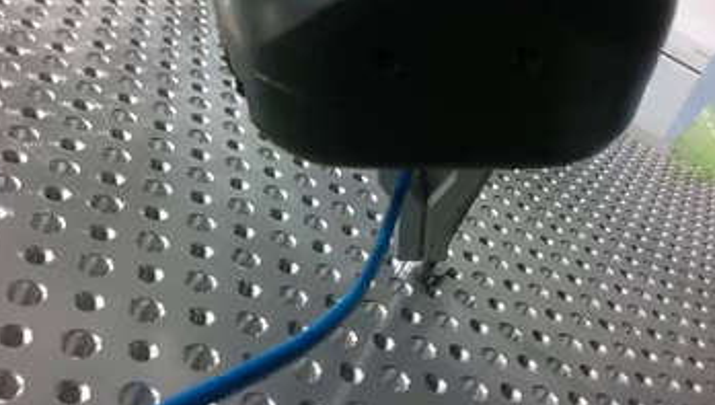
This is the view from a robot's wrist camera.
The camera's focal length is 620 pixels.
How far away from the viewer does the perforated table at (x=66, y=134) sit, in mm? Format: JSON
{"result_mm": 216}
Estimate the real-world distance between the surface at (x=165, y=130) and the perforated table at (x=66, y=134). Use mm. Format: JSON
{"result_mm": 40}
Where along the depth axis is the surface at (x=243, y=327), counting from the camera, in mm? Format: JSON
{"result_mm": 177}
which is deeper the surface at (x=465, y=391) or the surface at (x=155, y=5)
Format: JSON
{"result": "surface at (x=155, y=5)"}
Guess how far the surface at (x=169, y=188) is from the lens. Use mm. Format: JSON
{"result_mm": 215}
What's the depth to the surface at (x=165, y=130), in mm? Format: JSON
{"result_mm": 248}
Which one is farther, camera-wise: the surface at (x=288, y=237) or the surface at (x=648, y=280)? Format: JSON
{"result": "surface at (x=648, y=280)"}
